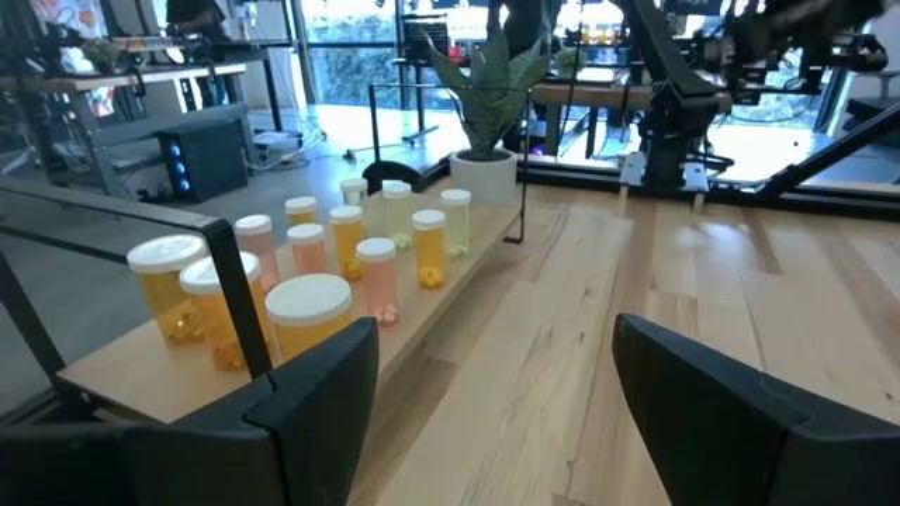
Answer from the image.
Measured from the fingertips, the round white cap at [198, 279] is 8.8 inches away.
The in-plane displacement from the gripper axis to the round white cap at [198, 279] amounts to 6.3 inches to the left and 1.9 inches down.
